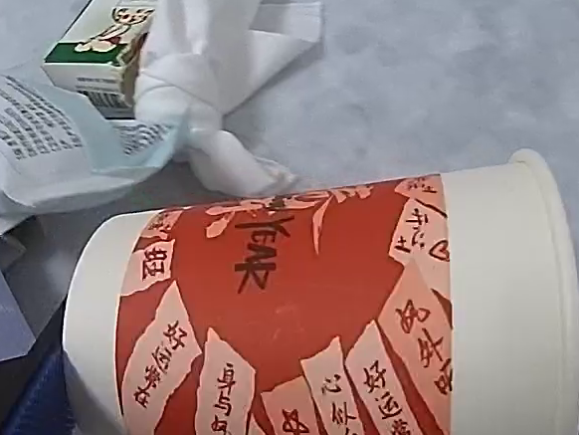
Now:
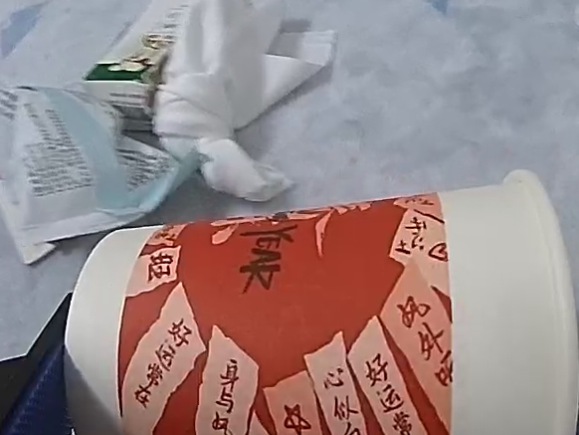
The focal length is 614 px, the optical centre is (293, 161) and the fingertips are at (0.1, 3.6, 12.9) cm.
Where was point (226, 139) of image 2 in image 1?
[220, 130]
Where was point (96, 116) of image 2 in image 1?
[63, 104]
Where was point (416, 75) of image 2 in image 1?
[420, 53]
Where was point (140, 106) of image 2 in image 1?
[114, 91]
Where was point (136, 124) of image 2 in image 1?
[111, 113]
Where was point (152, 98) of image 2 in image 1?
[130, 82]
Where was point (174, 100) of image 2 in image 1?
[158, 85]
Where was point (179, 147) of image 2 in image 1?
[165, 140]
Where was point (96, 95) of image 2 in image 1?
[62, 80]
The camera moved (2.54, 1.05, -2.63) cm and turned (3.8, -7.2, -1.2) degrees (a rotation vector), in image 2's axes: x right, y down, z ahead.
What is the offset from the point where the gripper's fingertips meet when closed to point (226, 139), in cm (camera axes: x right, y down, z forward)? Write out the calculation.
Match in image 1: (220, 130)
Lens distortion: small
Without the rotation = (220, 130) rotated by (-3.8, 7.2, 1.2) degrees = (298, 170)
Parallax in x = 298 − 226 = 72 px
Pixels from centre = 298 − 293 = 5 px
Depth = (focal length × move right − pixels from centre × move ahead) ÷ parallax = (614 × 2.54 − 5 × (-2.63)) ÷ 72 = (1559.56 − (-13.15)) ÷ 72 = 1572.71 ÷ 72 = 21.8 cm
Right of the camera = (x − centre x) × depth ÷ focal length = (226 − 293) × 21.8 ÷ 614 = -2.4 cm
Down from the camera = (y − centre y) × depth ÷ focal length = (139 − 161) × 21.8 ÷ 614 = -0.8 cm
Offset = (right, down, depth) − fingertips = (-2.4, -0.8, 21.8) − (0.1, 3.6, 12.9) = (-2.5, -4.4, 8.9) cm
Is that point where the fingertips would close? no
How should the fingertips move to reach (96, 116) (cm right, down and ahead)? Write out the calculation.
Match in image 1: (63, 104)
Lens distortion: significant, but it mostly cancels in the depth
Without the rotation = (63, 104) rotated by (-3.8, 7.2, 1.2) degrees = (149, 142)
Parallax in x = 149 − 96 = 53 px
Pixels from centre = 149 − 293 = -144 px
Depth = (focal length × move right − pixels from centre × move ahead) ÷ parallax = (614 × 2.54 − (-144) × (-2.63)) ÷ 53 = (1559.56 − 378.72) ÷ 53 = 1180.84 ÷ 53 = 22.3 cm
Right of the camera ≈ -7.5 cm
Down from the camera ≈ -1.7 cm
Offset = (right, down, depth) − fingertips = (-7.5, -1.7, 22.3) − (0.1, 3.6, 12.9) = (-7.6, -5.3, 9.4) cm
Is that point where the fingertips would close? no
